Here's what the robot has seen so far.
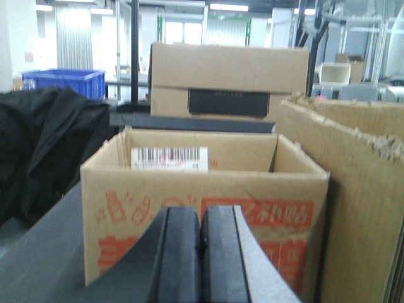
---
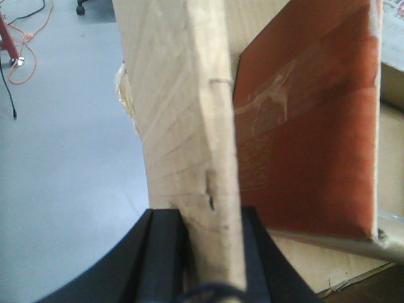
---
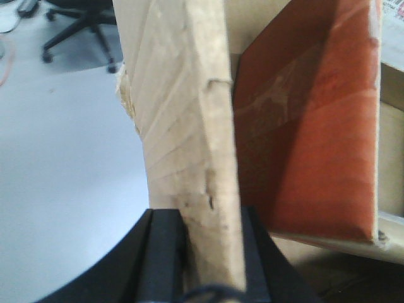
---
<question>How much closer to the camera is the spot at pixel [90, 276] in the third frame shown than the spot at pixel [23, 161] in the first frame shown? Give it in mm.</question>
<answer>947 millimeters.</answer>
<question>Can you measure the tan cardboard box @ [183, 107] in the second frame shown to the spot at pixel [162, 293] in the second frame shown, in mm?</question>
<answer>51 millimeters.</answer>
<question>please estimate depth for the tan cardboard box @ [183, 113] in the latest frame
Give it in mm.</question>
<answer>96 millimeters.</answer>
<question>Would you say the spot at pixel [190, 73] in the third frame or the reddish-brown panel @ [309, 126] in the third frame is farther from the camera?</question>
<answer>The reddish-brown panel @ [309, 126] in the third frame.</answer>
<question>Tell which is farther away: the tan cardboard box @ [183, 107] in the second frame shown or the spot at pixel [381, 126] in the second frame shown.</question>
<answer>The spot at pixel [381, 126] in the second frame shown.</answer>
